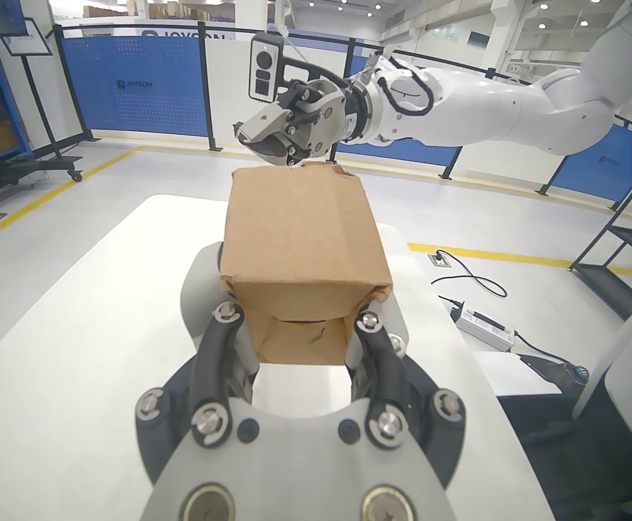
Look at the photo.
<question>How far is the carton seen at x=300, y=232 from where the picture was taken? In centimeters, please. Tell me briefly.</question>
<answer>Looking through the camera, the carton seen at x=300, y=232 is about 10.5 centimeters away.</answer>
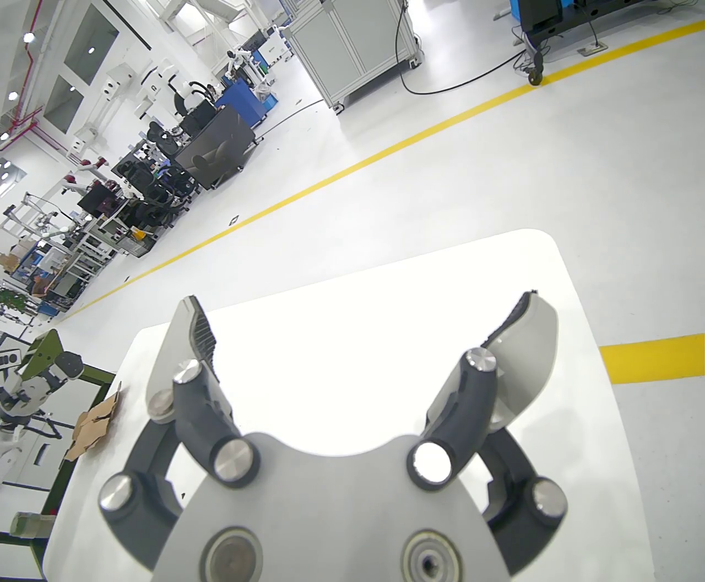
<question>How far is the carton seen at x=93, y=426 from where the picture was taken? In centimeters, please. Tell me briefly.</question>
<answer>Looking through the camera, the carton seen at x=93, y=426 is about 53.5 centimeters away.</answer>
